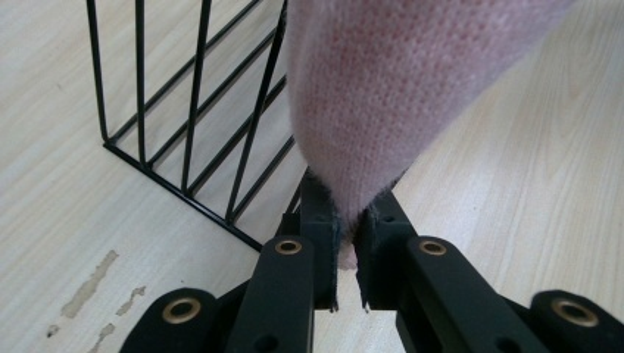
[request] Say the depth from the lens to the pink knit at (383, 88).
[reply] about 6.6 cm
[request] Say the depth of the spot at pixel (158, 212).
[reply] about 19.7 cm
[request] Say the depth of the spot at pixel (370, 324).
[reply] about 18.7 cm
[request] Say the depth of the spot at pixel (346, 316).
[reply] about 18.7 cm
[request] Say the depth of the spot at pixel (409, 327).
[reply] about 7.0 cm
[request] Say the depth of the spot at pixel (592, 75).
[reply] about 27.4 cm
